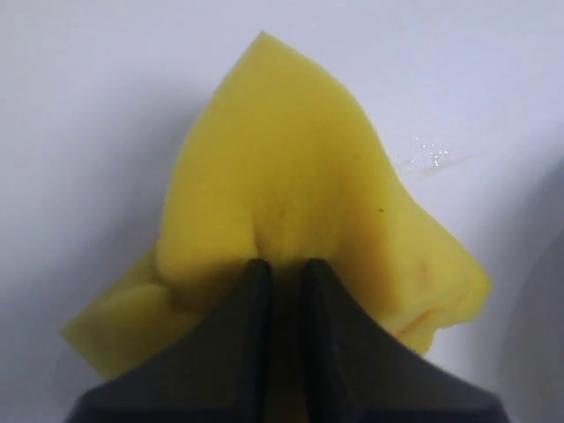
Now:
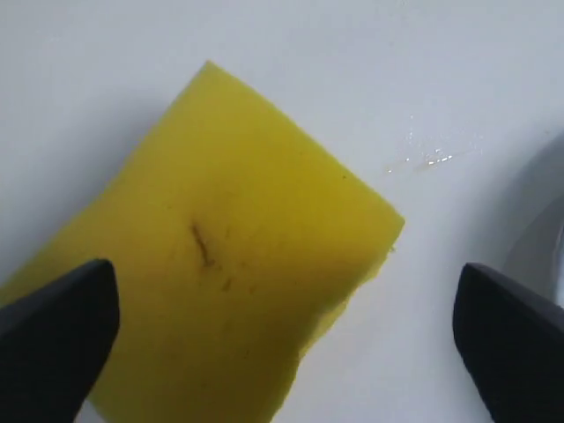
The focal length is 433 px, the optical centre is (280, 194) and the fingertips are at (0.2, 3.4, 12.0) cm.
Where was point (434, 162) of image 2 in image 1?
[443, 165]
